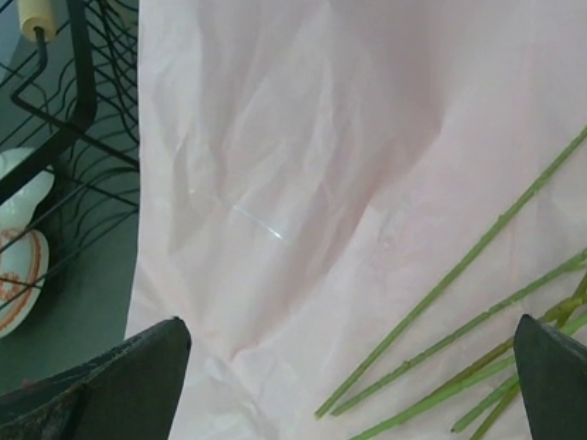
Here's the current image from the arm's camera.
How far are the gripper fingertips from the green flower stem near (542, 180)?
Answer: 25.6 cm
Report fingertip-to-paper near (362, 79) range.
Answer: 26.8 cm
